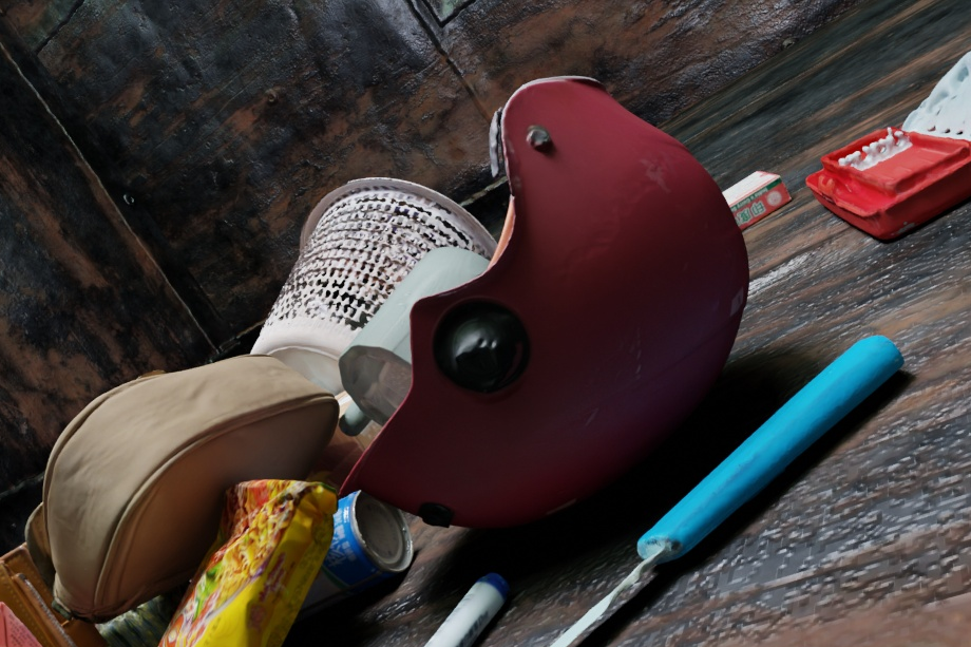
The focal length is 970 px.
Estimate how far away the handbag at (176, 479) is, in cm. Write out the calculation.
Opposite edges: (53, 600), (305, 378)
True size ≈ 20.9 cm
Size in pixels = √((305 − 53)² + (600 − 378)²) = 336 px
Depth = focal length × true size ÷ size in pixels = 970 × 20.9 ÷ 336 = 60.3 cm
